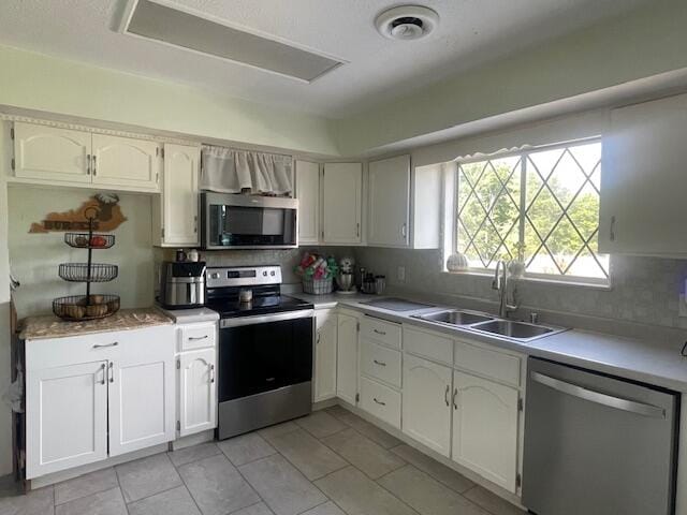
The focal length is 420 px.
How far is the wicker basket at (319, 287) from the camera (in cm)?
359.0
